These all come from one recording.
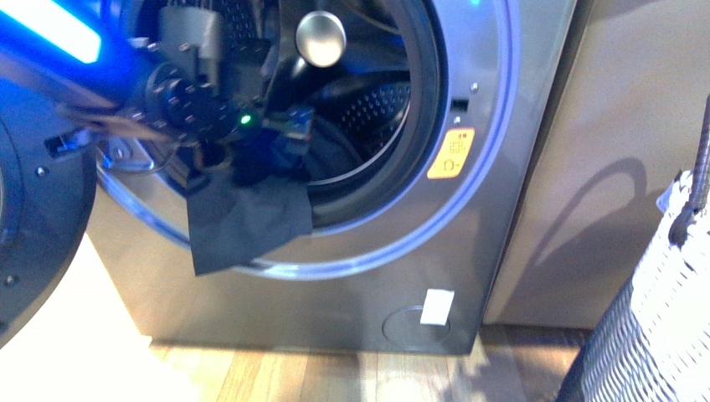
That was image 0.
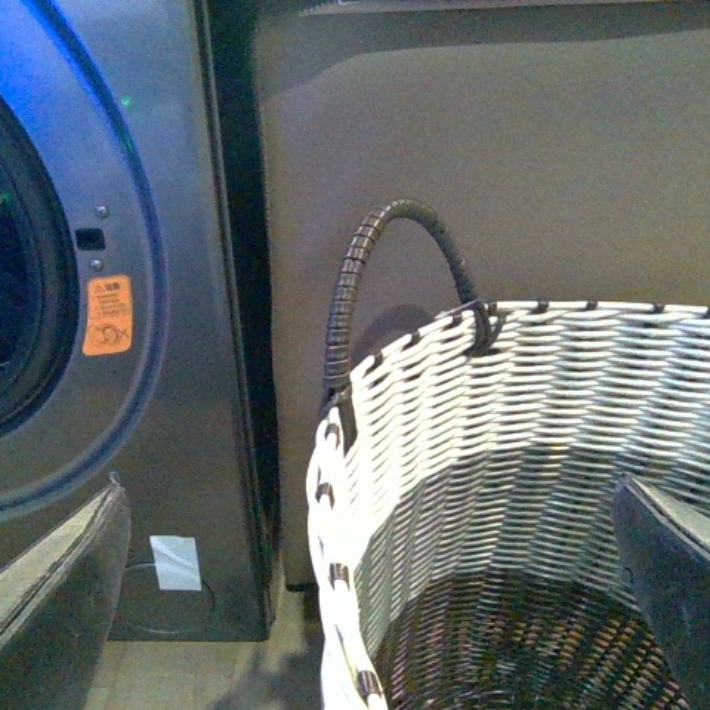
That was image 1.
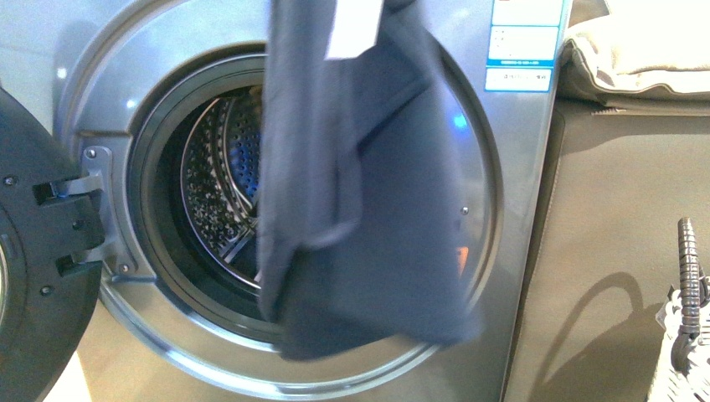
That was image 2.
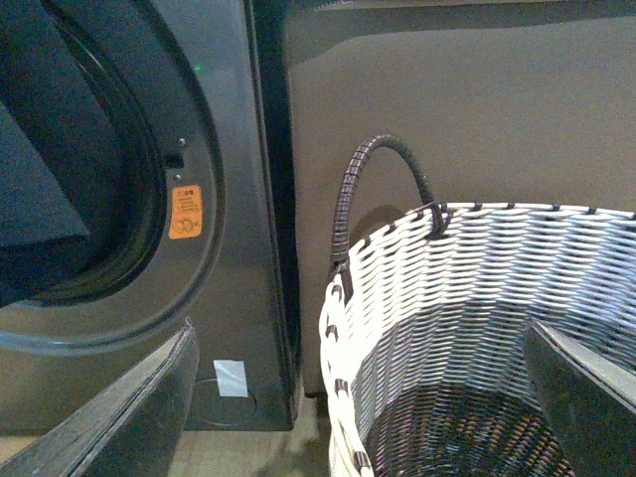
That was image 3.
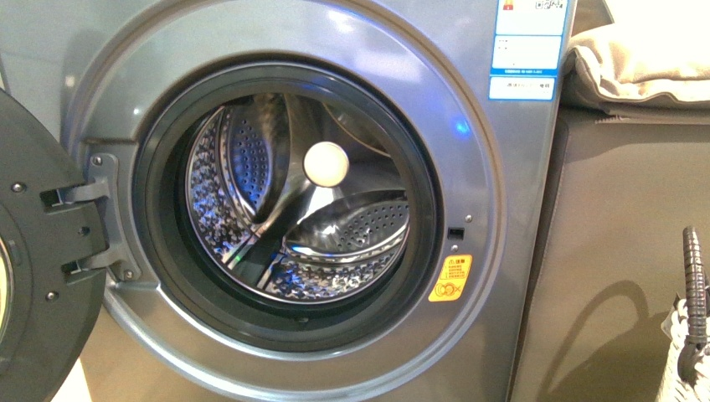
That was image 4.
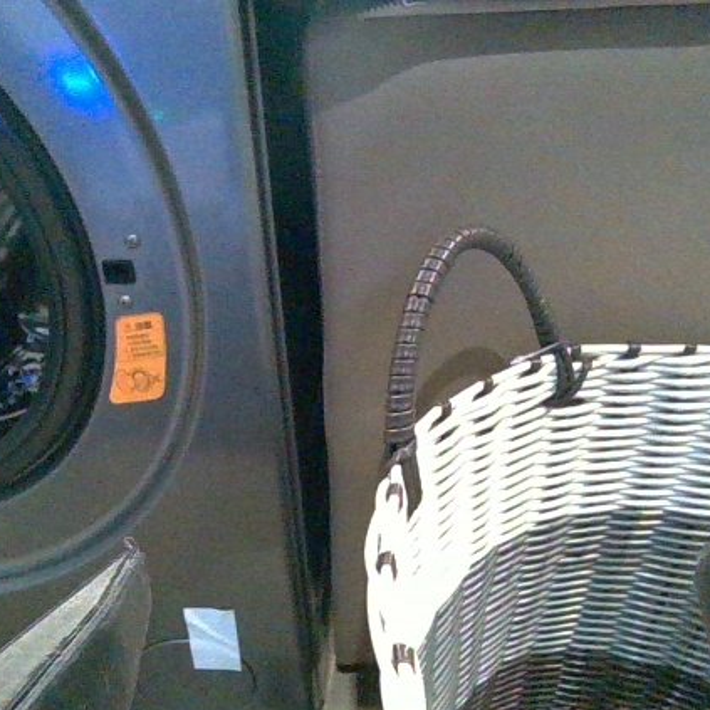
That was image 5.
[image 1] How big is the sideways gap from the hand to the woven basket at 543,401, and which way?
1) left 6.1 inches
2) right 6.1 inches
2
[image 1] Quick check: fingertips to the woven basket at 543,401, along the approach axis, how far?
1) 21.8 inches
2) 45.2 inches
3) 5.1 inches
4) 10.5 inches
4
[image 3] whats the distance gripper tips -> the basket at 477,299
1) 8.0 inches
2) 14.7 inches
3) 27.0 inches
2
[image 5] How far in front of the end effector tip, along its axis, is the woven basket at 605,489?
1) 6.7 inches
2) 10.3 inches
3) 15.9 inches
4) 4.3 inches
2
